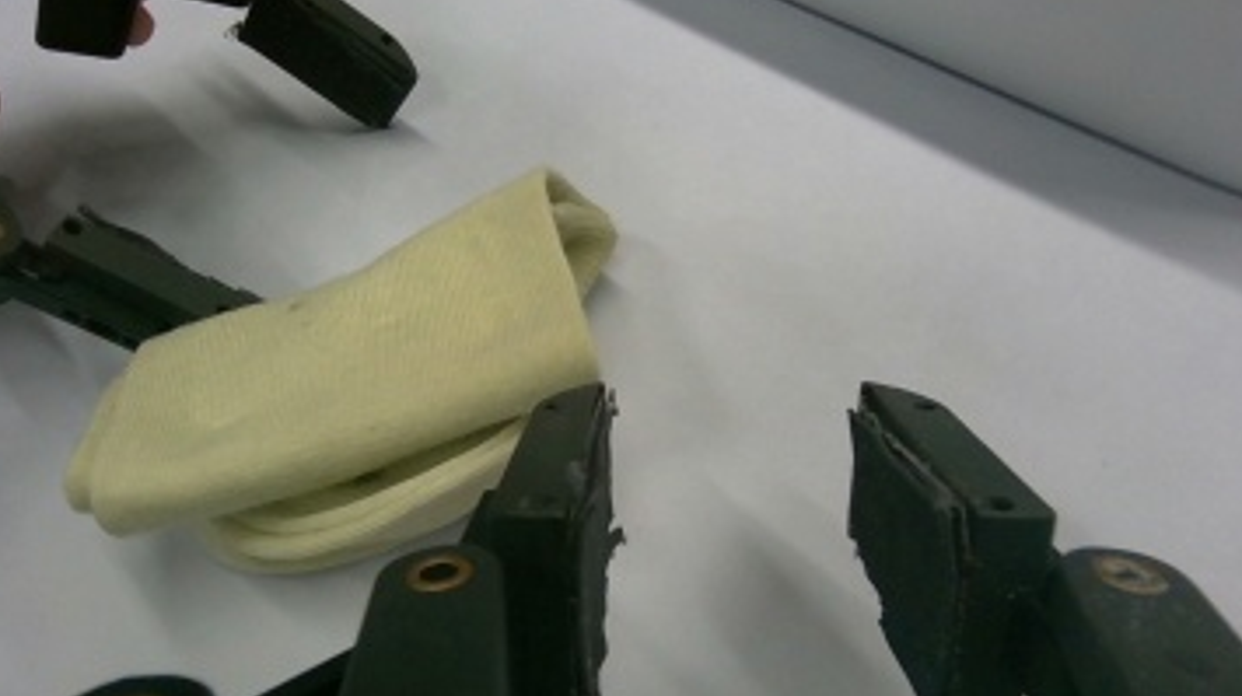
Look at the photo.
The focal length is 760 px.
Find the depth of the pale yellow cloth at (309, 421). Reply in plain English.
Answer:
About 0.125 metres from the camera.
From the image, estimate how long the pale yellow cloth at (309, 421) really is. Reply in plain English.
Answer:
It measures roughly 0.082 metres.
